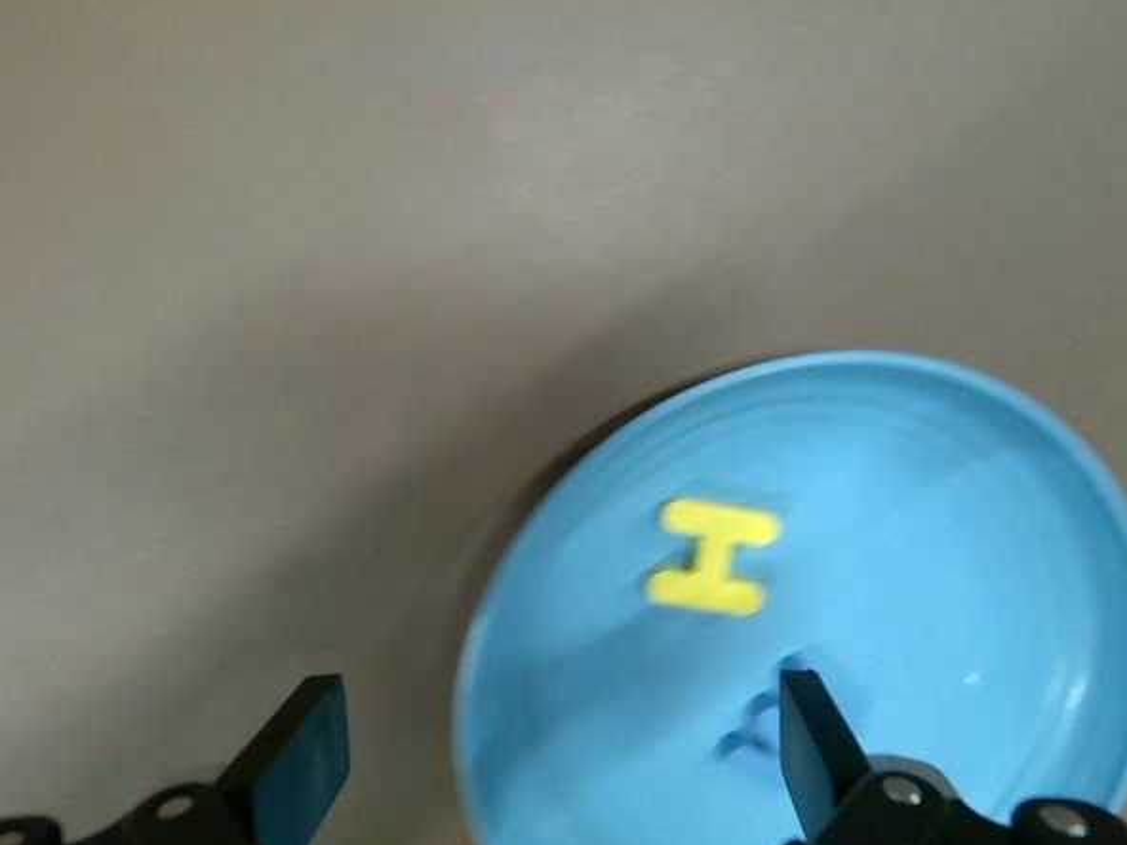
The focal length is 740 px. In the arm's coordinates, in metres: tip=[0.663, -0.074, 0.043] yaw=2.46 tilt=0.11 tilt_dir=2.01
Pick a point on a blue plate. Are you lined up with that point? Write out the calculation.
Blue plate: pixel (992, 507)
Going straight down, the gripper lands at: (558, 606)
Gap right in the picture ~ 0.127 m
Gap up in the picture ~ 0.022 m
Picture right, in the arm's axes = (cos(yaw), sin(yaw)) = (cos(2.46), sin(2.46)) = (-0.777, 0.630)
Picture up, in the arm's axes = (-sin(yaw), cos(yaw)) = (-0.630, -0.777)
Move = gap right * picture right + gap up * picture up = 0.127 * (-0.777, 0.630) + 0.022 * (-0.630, -0.777) = (-0.113, 0.063) m
New position = tip + move = (0.663, -0.074) + (-0.113, 0.063) = (0.550, -0.011) m
Distance to move = sqrt((-0.113)**2 + 0.063**2) = 0.129 m
Lined up (within 0.02 m)? 0.129 >= 0.02, so no
